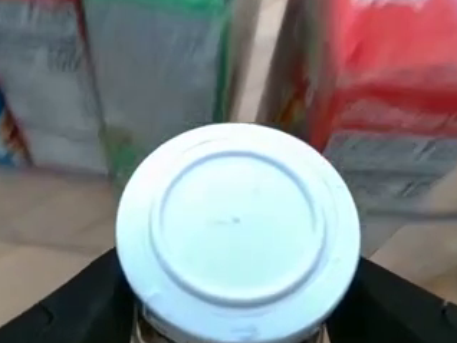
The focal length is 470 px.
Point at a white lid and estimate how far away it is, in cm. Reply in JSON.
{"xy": [237, 237], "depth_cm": 8.3}
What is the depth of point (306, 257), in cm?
8.0
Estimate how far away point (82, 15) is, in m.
0.127
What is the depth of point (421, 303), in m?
0.074
